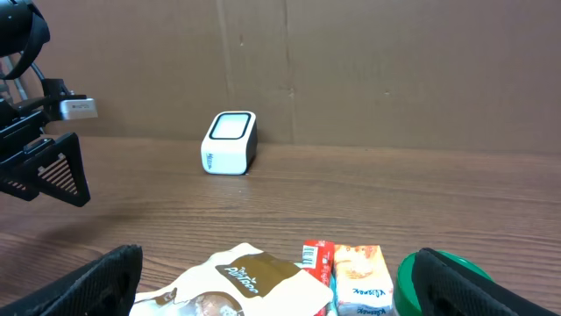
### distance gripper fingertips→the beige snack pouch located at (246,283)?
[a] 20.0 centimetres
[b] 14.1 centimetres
[a]

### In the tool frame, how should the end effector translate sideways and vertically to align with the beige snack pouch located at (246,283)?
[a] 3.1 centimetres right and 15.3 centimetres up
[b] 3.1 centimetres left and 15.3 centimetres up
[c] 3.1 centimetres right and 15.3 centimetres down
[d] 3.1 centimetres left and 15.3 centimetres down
[d]

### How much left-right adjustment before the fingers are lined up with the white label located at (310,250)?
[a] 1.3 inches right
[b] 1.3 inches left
[a]

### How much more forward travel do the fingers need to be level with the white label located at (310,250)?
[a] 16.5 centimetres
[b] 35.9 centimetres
[a]

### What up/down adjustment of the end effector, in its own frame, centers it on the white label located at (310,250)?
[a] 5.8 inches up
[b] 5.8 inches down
[b]

